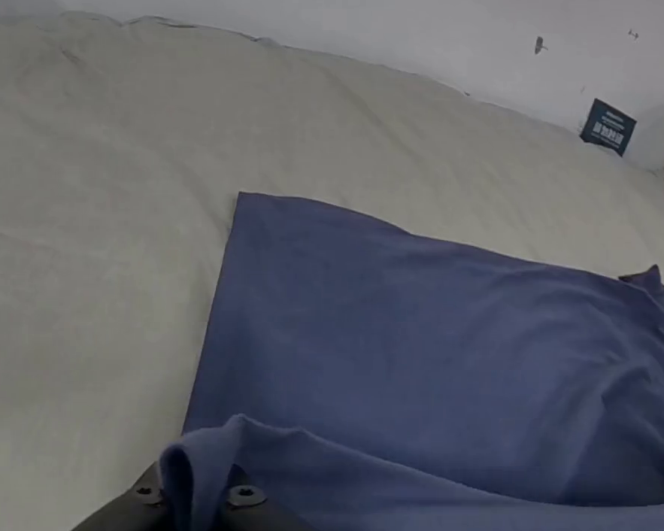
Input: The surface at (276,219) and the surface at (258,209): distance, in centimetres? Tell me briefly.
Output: The distance separating the surface at (276,219) and the surface at (258,209) is roughly 1.8 cm.
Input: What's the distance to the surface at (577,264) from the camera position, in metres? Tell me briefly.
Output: From the viewpoint of this photo, the surface at (577,264) is 0.458 m away.
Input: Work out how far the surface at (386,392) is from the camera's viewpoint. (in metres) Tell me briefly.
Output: Along the camera's viewing axis, the surface at (386,392) is 0.254 m out.
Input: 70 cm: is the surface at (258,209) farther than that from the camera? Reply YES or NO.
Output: NO
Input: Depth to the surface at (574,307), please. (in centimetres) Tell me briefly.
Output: The distance between the lens and the surface at (574,307) is 38.2 cm.
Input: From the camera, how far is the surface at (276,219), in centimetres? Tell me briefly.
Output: Along the camera's viewing axis, the surface at (276,219) is 34.0 cm out.
